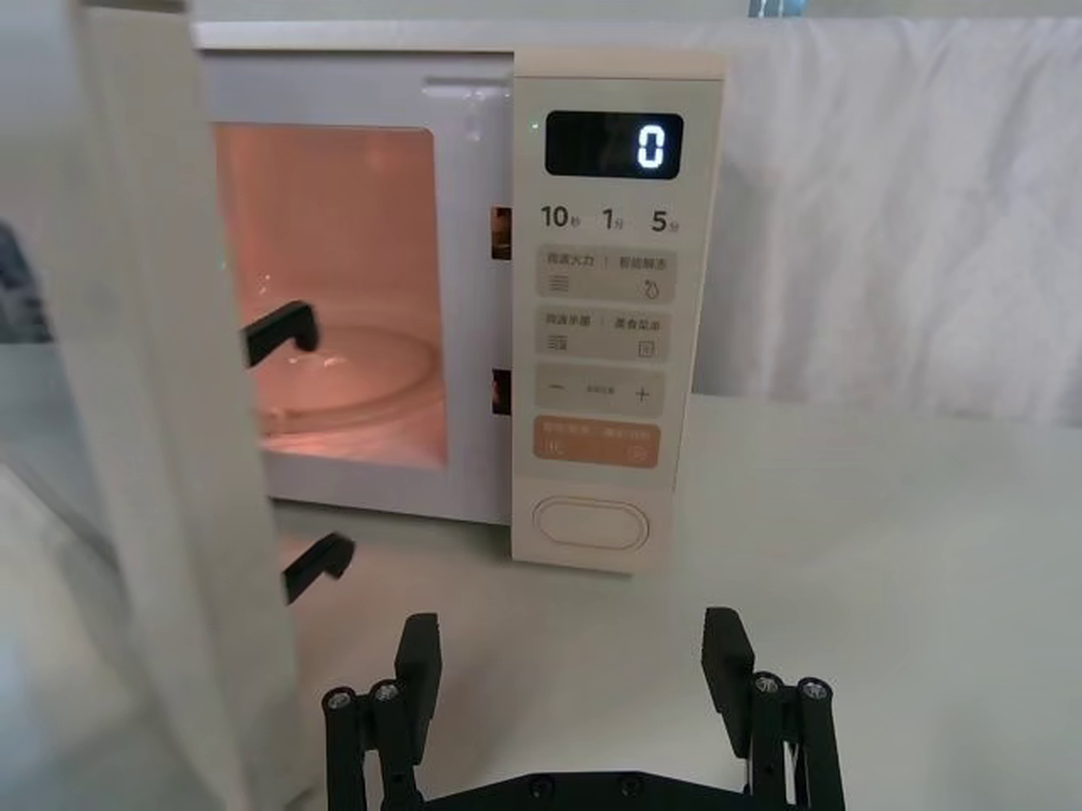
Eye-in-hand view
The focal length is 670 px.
What does the button measure lengthwise?
57 millimetres
Tell me how long the orange key is, end to end.
57 millimetres
